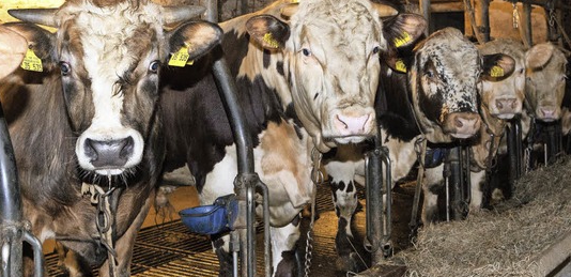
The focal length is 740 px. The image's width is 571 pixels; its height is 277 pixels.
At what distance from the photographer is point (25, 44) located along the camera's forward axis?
2.27 meters

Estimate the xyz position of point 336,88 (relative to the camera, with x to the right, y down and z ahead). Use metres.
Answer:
(0.27, -0.27, 3.93)

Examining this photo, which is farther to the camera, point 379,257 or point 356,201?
point 356,201

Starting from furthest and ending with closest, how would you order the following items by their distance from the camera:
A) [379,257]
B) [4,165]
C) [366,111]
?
1. [379,257]
2. [366,111]
3. [4,165]

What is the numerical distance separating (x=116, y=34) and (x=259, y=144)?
1.51 meters

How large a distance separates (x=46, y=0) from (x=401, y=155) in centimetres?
385

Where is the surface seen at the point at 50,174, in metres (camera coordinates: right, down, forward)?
(-1.14, 0.18, 3.61)

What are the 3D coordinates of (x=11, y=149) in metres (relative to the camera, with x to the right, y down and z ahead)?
(-0.91, 0.04, 2.47)

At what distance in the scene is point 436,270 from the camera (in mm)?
3834

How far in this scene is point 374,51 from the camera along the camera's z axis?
13.8 feet

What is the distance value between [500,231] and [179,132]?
2.18 meters

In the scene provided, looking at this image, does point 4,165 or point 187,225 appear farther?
point 187,225

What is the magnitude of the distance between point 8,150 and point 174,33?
1285 mm

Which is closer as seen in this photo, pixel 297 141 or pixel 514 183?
pixel 297 141

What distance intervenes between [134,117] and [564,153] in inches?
284

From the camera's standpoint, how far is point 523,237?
15.3 feet

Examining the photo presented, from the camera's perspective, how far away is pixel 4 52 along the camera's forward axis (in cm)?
224

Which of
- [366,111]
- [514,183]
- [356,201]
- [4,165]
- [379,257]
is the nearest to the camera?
[4,165]

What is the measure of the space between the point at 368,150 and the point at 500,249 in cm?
98

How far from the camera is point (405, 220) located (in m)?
7.99

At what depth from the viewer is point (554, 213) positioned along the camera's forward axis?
5.36 m

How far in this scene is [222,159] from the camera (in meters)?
4.42

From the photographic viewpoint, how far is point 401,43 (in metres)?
4.64
